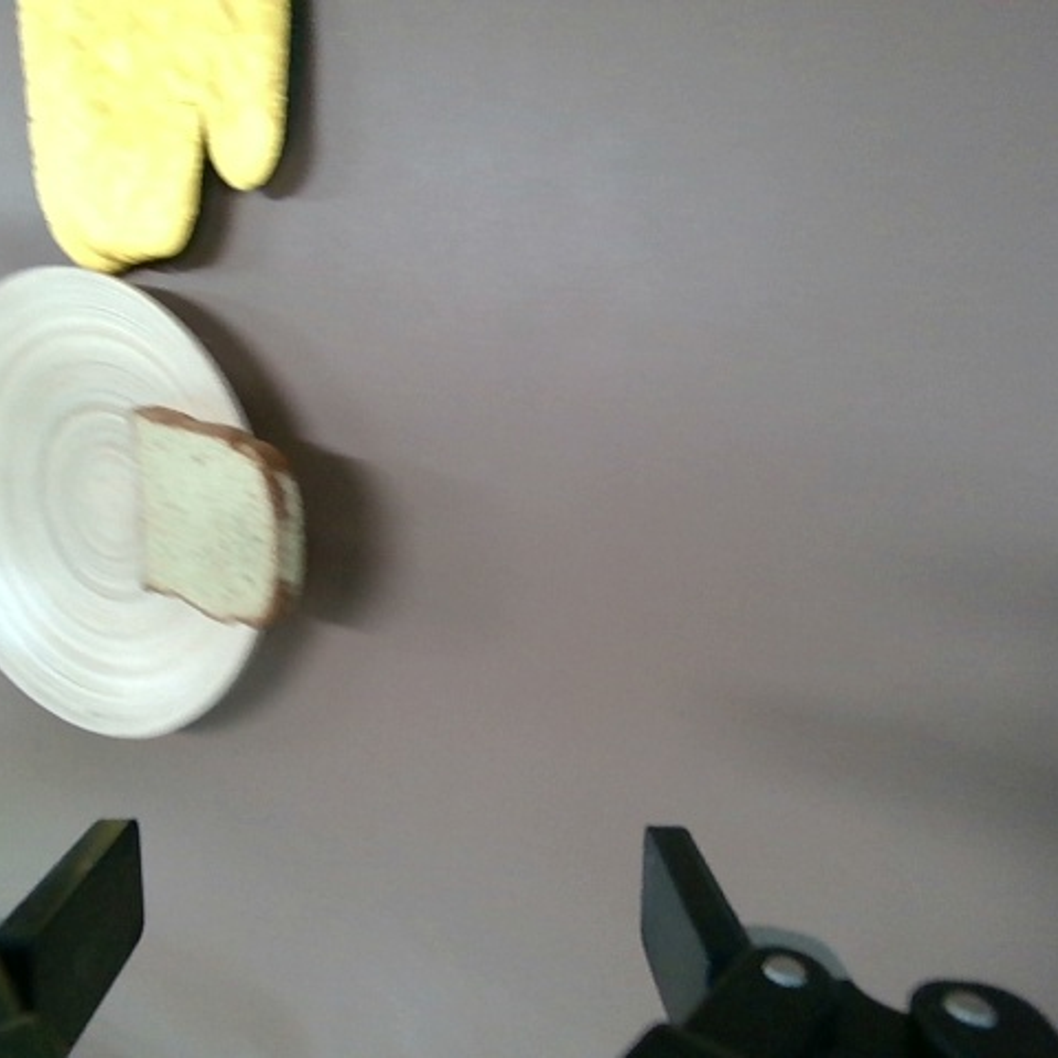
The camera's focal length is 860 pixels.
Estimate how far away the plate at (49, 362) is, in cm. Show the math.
True size ≈ 29.5 cm
Opposite edges: (73, 270), (97, 730)
Size in the image = √((97 - 73)² + (730 - 270)²) = 461 px
Distance = focal length × true size / size in the image = 860 × 29.5 / 461 = 55.0 cm
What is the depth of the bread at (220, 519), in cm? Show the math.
True size ≈ 11.3 cm
Opposite edges: (215, 424), (227, 622)
Size in the image = √((227 - 215)² + (622 - 424)²) = 198 px
Distance = focal length × true size / size in the image = 860 × 11.3 / 198 = 49.1 cm
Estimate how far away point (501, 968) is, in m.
0.51
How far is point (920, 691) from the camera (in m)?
0.38
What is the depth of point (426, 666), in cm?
49.4
